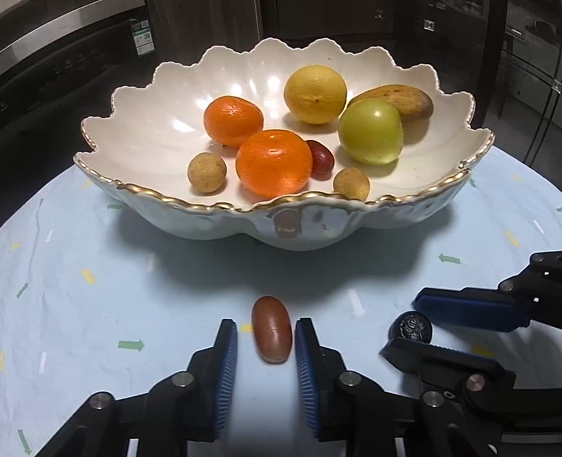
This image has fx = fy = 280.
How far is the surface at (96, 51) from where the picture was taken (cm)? 40.1 centimetres.
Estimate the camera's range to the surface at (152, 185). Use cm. 16.4 centimetres.
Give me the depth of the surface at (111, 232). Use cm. 17.2 centimetres.
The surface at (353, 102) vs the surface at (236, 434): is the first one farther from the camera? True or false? True.
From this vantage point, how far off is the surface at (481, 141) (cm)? 12.2 centimetres.
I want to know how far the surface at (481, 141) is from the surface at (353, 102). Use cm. 12.3 centimetres.
